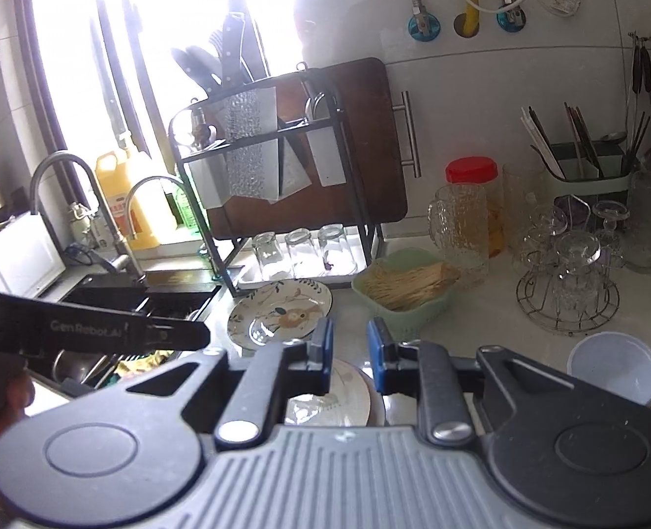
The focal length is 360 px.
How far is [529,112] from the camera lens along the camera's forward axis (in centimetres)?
48.1

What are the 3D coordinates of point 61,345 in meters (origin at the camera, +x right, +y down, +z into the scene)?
(-0.111, 0.036, 0.121)

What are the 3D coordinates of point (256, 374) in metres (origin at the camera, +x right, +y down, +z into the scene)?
(-0.016, 0.025, 0.079)

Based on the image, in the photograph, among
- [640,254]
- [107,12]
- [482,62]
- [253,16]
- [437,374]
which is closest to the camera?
[437,374]

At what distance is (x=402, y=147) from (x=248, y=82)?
286 millimetres

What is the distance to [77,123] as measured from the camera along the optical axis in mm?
1000

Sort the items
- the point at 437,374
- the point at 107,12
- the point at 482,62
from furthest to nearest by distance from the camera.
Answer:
1. the point at 107,12
2. the point at 482,62
3. the point at 437,374

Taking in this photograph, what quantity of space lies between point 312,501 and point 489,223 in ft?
2.025

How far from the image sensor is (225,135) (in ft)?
1.816

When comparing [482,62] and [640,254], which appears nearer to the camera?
[640,254]

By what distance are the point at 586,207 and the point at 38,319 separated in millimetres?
575

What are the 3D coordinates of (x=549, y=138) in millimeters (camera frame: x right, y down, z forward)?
(404, -224, 541)

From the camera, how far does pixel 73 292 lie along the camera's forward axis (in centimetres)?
98.9

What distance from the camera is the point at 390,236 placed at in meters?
0.763

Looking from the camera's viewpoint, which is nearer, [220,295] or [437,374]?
[437,374]

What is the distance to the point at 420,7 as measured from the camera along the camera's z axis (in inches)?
18.56

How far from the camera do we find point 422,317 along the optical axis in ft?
1.571

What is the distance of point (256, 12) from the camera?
602 mm

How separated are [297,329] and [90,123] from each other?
1.038 metres

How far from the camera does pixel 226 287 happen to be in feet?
2.501

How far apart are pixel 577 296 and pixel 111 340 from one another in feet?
1.526

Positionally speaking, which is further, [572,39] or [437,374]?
[572,39]

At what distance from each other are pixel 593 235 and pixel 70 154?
103.5 cm
